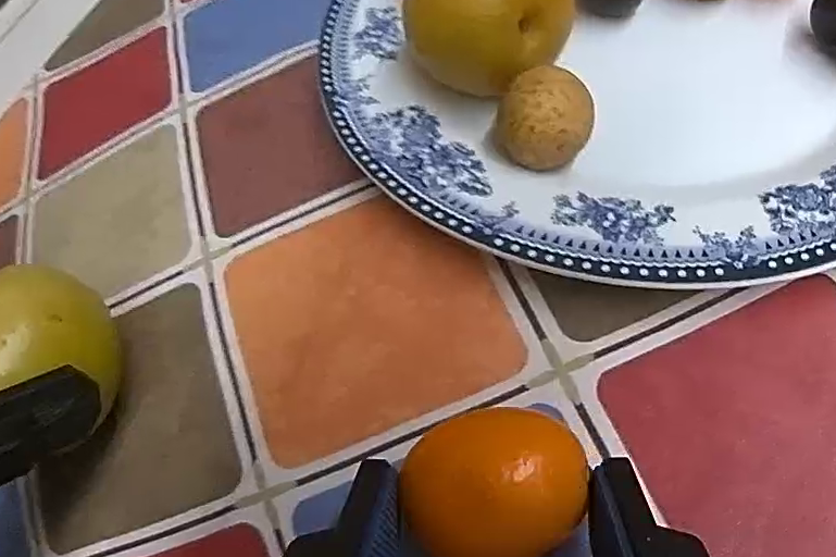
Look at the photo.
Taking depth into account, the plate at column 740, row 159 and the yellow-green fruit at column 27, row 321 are 18.9cm apart.
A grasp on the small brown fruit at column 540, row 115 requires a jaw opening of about 2.5cm.
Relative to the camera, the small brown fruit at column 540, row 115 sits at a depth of 16.6cm.
